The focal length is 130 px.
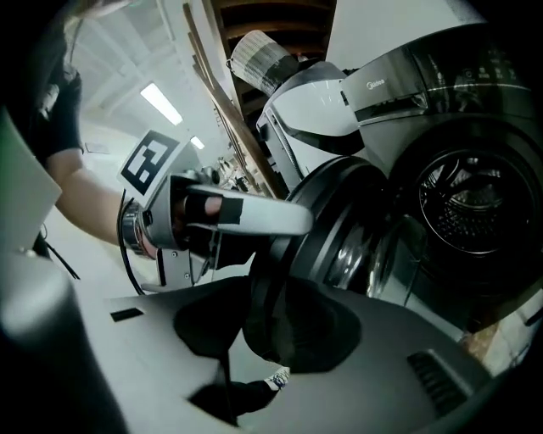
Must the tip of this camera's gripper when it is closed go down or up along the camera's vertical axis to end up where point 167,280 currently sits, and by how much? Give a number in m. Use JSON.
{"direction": "down", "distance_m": 0.021}

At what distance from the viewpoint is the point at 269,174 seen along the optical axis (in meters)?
1.586

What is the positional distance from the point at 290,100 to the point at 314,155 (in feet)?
1.042

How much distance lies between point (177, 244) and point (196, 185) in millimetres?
60

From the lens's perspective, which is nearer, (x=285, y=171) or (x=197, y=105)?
(x=285, y=171)

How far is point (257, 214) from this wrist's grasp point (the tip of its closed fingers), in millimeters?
54

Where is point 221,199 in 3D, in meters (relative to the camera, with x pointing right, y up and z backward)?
(-0.045, 0.014, -0.113)

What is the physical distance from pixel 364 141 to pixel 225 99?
165.6 cm

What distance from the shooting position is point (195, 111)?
209.9 centimetres

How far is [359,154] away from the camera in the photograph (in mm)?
543

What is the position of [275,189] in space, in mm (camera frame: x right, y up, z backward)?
(63, 339, -1679)

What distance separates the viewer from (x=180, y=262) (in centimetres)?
11.5

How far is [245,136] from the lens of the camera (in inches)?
54.37

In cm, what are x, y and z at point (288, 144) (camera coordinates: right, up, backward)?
(11.0, 44.5, -74.5)

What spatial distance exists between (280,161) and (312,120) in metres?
0.463

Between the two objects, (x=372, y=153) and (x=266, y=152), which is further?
(x=266, y=152)

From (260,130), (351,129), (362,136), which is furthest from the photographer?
(260,130)

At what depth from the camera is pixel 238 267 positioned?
1.490 m

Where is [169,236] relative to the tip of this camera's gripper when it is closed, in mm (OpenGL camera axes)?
(-86, 33, 7)

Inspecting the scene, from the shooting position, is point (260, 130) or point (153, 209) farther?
point (260, 130)

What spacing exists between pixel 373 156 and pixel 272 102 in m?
0.639

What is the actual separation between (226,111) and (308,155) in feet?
4.167

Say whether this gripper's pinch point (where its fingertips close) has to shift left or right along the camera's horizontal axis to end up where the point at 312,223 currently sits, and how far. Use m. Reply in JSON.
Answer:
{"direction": "right", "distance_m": 0.047}

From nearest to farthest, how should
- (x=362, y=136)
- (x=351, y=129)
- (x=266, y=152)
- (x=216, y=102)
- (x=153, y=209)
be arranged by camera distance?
1. (x=153, y=209)
2. (x=362, y=136)
3. (x=351, y=129)
4. (x=216, y=102)
5. (x=266, y=152)

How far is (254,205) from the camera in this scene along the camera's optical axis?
11.2cm

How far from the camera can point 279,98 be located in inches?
21.78

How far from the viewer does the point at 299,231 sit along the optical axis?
0.385ft
